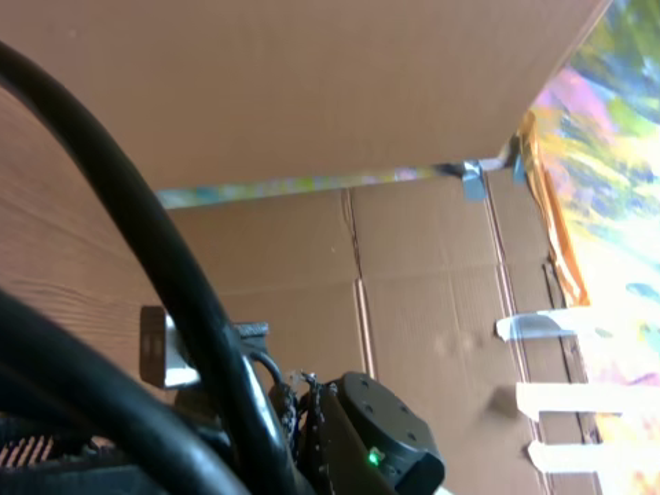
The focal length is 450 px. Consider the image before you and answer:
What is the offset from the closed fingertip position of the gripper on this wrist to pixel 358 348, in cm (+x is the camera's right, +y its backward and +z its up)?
(6.2, -82.6, -17.3)

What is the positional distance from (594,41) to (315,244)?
0.799 metres

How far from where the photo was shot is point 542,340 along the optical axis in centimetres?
90.6

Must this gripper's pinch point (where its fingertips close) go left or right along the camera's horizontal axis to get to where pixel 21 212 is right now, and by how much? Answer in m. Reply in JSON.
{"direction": "left", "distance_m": 0.378}

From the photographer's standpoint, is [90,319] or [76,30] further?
[90,319]

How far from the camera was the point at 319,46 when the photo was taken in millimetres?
562

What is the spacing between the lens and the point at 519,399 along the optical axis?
883 mm

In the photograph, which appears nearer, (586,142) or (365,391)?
(365,391)

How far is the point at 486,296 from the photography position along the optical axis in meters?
0.931

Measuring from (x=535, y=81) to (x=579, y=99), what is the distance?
434mm

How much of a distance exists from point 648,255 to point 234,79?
0.880 meters

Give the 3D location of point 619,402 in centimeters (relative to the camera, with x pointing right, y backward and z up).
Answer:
(55.1, -87.3, -29.5)

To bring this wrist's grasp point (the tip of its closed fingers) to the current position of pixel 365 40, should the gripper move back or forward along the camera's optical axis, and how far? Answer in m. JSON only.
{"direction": "forward", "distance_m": 0.467}

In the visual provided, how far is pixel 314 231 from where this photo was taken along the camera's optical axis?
984mm

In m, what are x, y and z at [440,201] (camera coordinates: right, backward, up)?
(0.238, -0.983, 0.100)

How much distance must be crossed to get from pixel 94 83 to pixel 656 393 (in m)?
1.101

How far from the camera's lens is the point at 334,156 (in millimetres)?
859

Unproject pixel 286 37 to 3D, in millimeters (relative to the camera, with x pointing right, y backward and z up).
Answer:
(-53, -542, 256)

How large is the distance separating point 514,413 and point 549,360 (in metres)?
0.123

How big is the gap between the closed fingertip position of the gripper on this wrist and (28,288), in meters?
0.572

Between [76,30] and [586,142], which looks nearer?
[76,30]

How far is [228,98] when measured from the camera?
645mm

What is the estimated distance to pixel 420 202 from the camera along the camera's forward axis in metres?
0.985

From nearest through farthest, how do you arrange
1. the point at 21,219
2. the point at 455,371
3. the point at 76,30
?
the point at 76,30, the point at 21,219, the point at 455,371

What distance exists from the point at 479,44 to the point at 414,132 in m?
0.221

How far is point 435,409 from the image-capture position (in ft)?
2.911

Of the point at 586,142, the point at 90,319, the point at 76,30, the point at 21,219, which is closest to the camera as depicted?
the point at 76,30
